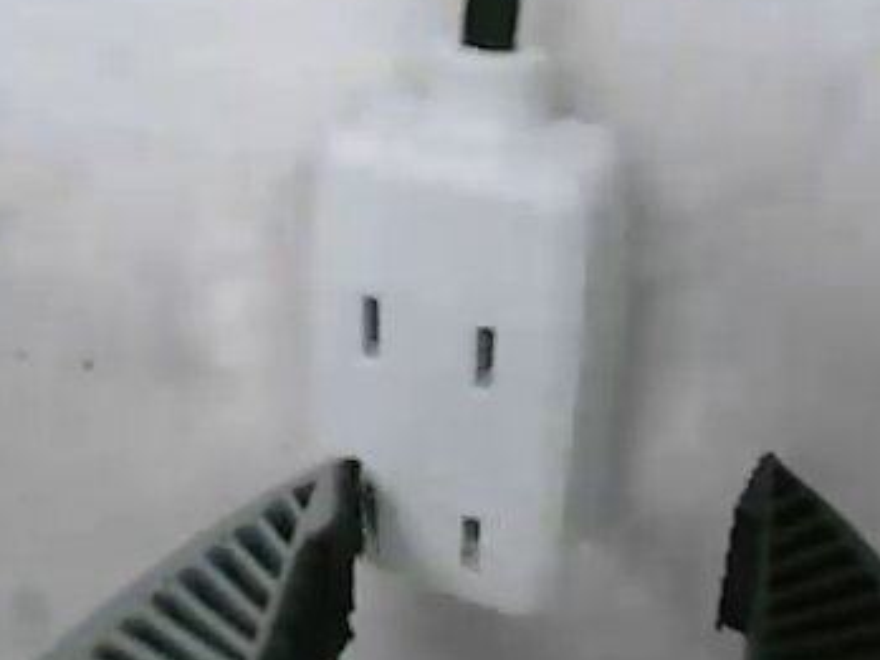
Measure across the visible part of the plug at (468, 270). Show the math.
True span ≈ 5.7 cm
Edges: (445, 593), (484, 50)
Apparent span = √((484 - 445)² + (593 - 50)²) = 544 px
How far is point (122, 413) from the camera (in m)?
0.131
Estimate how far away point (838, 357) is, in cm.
13.2
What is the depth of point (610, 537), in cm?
14.3
